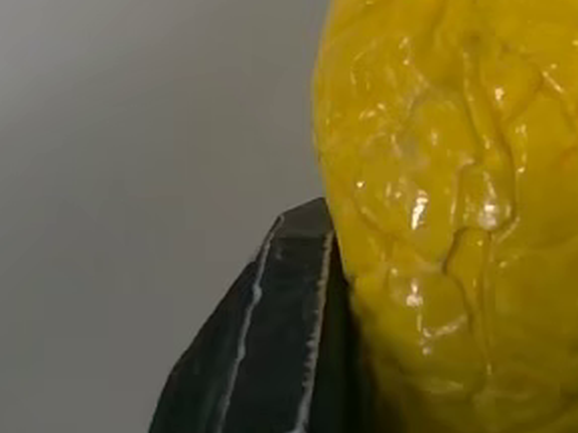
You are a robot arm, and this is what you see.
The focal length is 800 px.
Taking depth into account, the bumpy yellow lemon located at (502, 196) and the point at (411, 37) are 1.6 centimetres apart.
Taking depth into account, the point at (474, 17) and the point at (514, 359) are 2.9 centimetres apart.
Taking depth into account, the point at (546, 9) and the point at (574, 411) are 3.4 centimetres apart.
